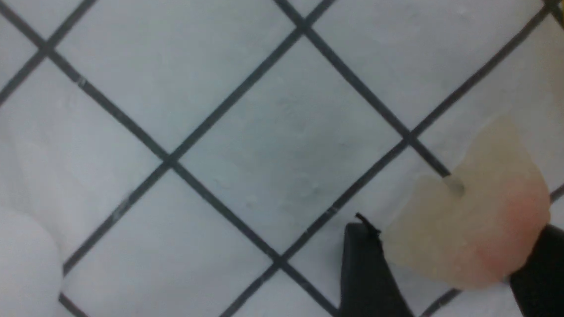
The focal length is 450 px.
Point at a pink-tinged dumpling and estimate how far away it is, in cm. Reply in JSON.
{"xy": [468, 238], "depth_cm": 12.4}
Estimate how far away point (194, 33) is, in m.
0.118
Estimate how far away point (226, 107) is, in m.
0.122
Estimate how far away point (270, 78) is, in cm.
12.0
